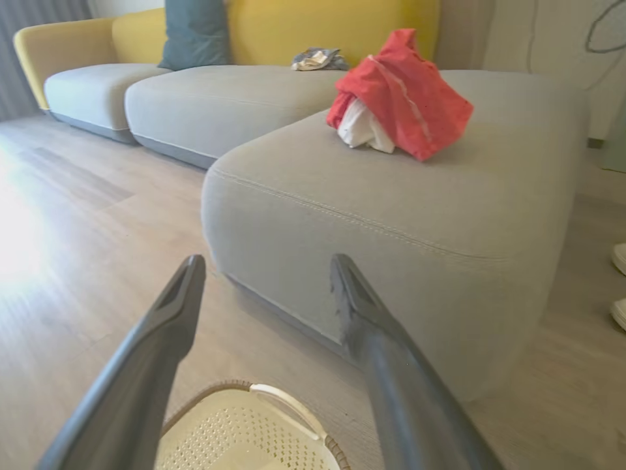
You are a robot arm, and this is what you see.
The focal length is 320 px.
Measured from the camera, the basket seen at (x=240, y=430) is 47.3 centimetres away.
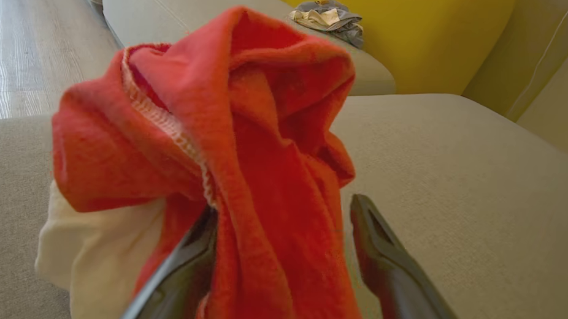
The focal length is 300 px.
Measured from the camera, the yellow cushion seen at (x=385, y=9) is 89.2 centimetres away.
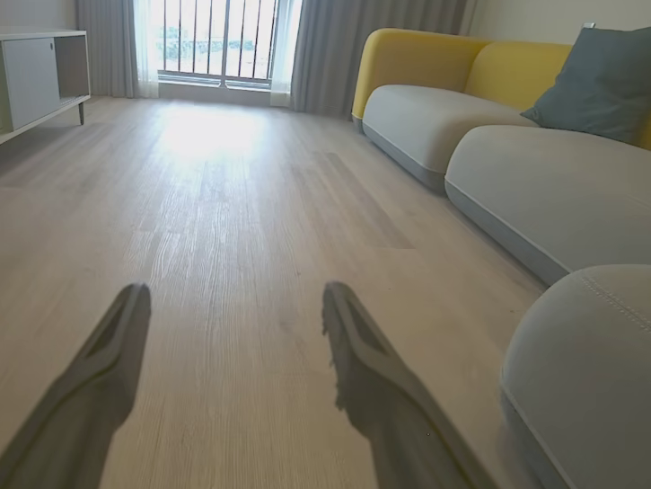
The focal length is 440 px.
Measured from the camera, the point at (x=646, y=10) is 212.3 centimetres away.
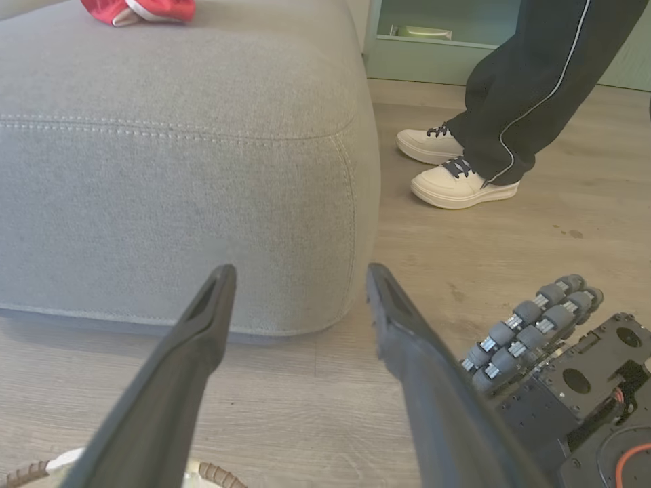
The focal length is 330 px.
Measured from the camera, the seat seen at (x=115, y=170) is 25.4 centimetres away.
